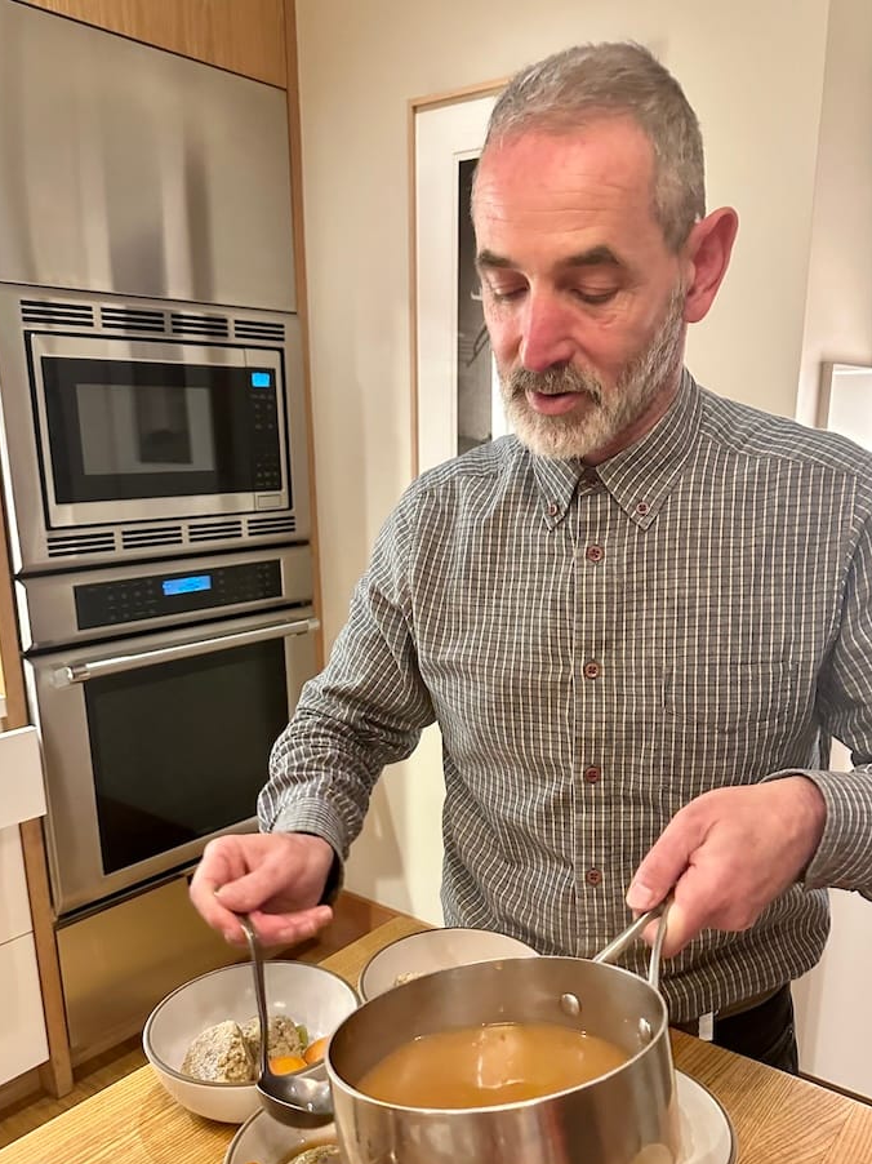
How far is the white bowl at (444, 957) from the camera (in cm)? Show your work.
Endpoints: (358, 992), (527, 945)
Actual span ≈ 18.4 cm
Apparent span = √((527 − 358)² + (992 − 945)²) = 175 px
Focal length ≈ 1010 px
Distance = focal length × actual span / apparent span = 1010 × 18.4 / 175 = 106.2 cm
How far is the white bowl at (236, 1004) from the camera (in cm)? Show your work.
Endpoints: (319, 966), (182, 1108)
Actual span ≈ 20.7 cm
Apparent span = √((319 − 182)² + (1108 − 966)²) = 197 px
Distance = focal length × actual span / apparent span = 1010 × 20.7 / 197 = 106.1 cm
